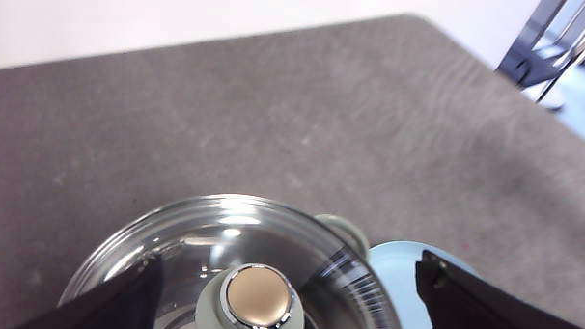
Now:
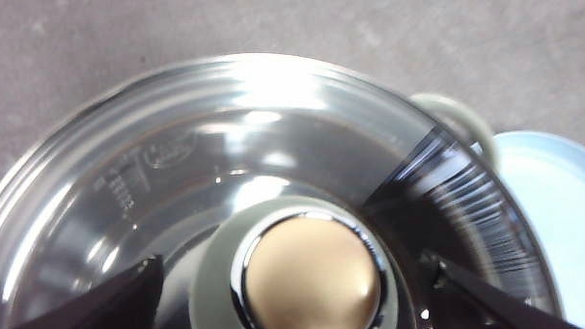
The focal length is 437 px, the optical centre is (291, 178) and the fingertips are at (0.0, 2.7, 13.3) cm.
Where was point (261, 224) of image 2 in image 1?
[233, 271]
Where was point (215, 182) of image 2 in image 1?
[201, 277]
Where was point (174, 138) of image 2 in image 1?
[175, 243]
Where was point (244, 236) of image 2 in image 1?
[225, 277]
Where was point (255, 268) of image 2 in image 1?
[232, 290]
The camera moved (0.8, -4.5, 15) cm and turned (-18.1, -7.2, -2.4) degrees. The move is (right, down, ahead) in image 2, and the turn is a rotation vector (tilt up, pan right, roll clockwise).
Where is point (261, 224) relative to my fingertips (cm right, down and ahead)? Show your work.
Match in image 1: (233, 271)
Lens distortion: small
Without the rotation = (233, 271) rotated by (18.1, 7.2, 2.4) degrees = (288, 130)
Shift in y = 130 − 224 = -94 px
Pixels from centre = 130 − 178 = -48 px
Depth = (focal length × move down − pixels from centre × move ahead) ÷ shift = (437 × (-4.5) − (-48) × 15) ÷ (-94) = (-1966.5 − (-720)) ÷ (-94) = -1246.5 ÷ (-94) = 13.3 cm
Right of the camera = (x − centre x) × depth ÷ focal length = (261 − 291) × 13.3 ÷ 437 = -0.9 cm
Down from the camera = (y − centre y) × depth ÷ focal length = (224 − 178) × 13.3 ÷ 437 = 1.4 cm
Offset = (right, down, depth) − fingertips = (-0.9, 1.4, 13.3) − (0.0, 2.7, 13.3) = (-0.9, -1.3, 0.0) cm
Would the fingertips close on that exact spot? maybe
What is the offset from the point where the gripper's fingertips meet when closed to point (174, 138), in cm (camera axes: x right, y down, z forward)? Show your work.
Match in image 1: (175, 243)
Lens distortion: small
Without the rotation = (175, 243) rotated by (18.1, 7.2, 2.4) degrees = (233, 100)
Shift in x = 233 − 174 = 59 px
Pixels from centre = 233 − 291 = -58 px
Depth = (focal length × move right − pixels from centre × move ahead) ÷ shift = (437 × 0.8 − (-58) × 15) ÷ 59 = (349.6 − (-870)) ÷ 59 = 1219.6 ÷ 59 = 20.7 cm
Right of the camera = (x − centre x) × depth ÷ focal length = (174 − 291) × 20.7 ÷ 437 = -5.5 cm
Down from the camera = (y − centre y) × depth ÷ focal length = (138 − 178) × 20.7 ÷ 437 = -1.9 cm
Offset = (right, down, depth) − fingertips = (-5.5, -1.9, 20.7) − (0.0, 2.7, 13.3) = (-5.5, -4.6, 7.4) cm
Would the fingertips close on that exact spot? no
